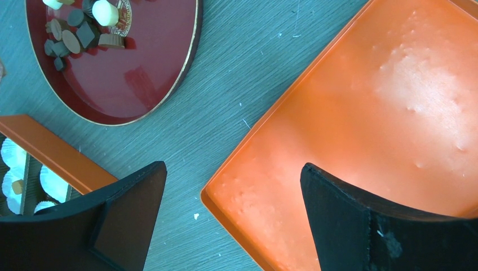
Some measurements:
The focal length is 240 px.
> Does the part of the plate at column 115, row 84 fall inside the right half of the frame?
no
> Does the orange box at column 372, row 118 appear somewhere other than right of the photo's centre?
no
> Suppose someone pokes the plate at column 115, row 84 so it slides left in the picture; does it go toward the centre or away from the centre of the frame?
away from the centre
